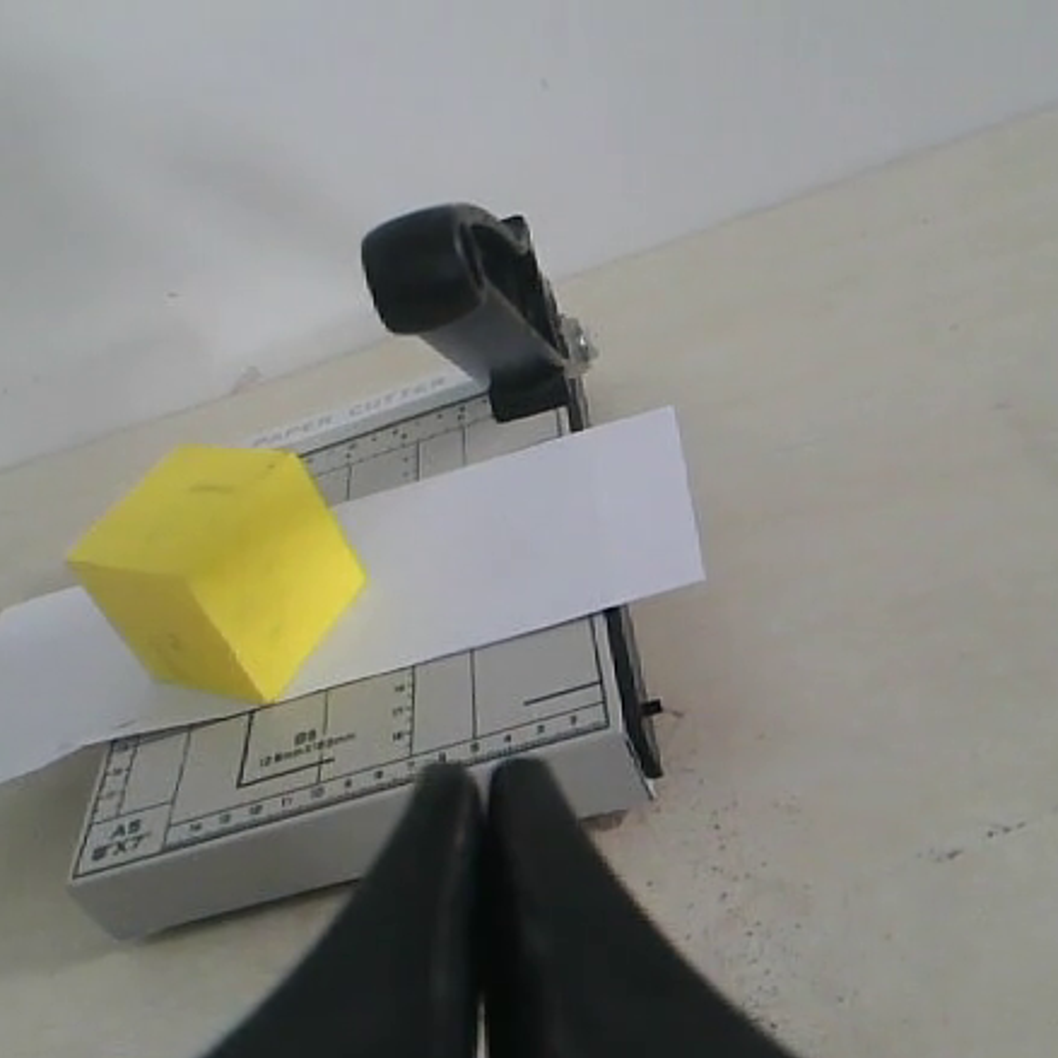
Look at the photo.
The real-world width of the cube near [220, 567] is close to 8.6 cm.
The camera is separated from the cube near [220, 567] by 36.1 cm.
